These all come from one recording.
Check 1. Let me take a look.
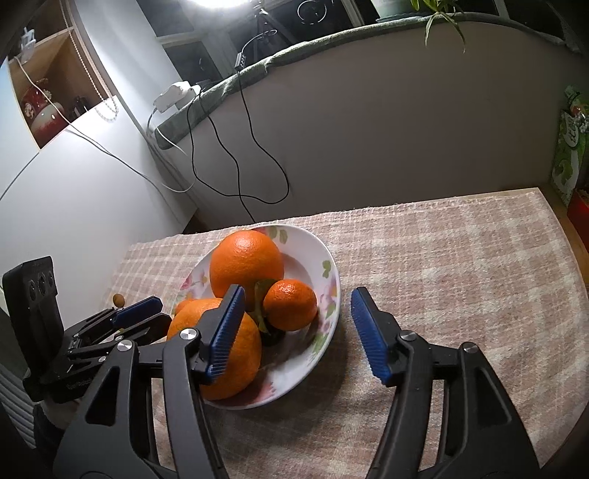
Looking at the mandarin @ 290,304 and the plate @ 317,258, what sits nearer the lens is the mandarin.
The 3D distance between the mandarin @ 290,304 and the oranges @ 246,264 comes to 2 inches.
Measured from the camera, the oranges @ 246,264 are 6 inches away.
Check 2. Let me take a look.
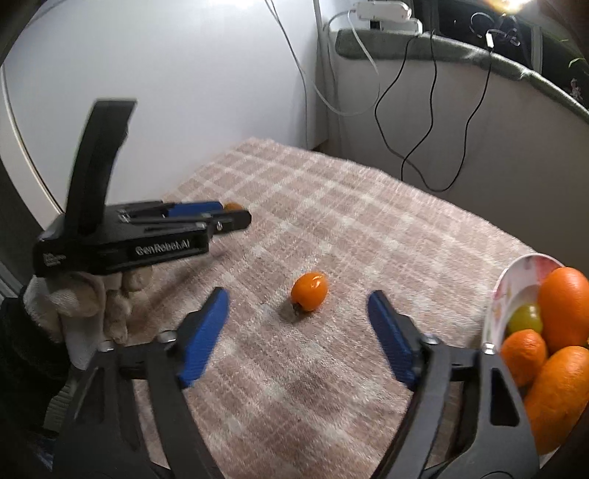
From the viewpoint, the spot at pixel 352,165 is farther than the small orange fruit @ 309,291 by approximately 5 inches.
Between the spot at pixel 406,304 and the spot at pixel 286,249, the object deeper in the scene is the spot at pixel 286,249.
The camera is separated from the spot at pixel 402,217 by 8 inches.
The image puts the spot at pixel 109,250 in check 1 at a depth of 18 inches.
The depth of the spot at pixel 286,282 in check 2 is 7 inches.
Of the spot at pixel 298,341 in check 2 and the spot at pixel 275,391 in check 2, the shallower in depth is the spot at pixel 275,391 in check 2.
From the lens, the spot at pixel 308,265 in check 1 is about 8 inches away.
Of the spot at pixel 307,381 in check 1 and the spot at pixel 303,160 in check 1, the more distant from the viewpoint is the spot at pixel 303,160 in check 1.
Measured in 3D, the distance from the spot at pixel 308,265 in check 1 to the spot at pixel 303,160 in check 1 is 16 inches.
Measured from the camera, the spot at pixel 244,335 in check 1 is 5 inches away.
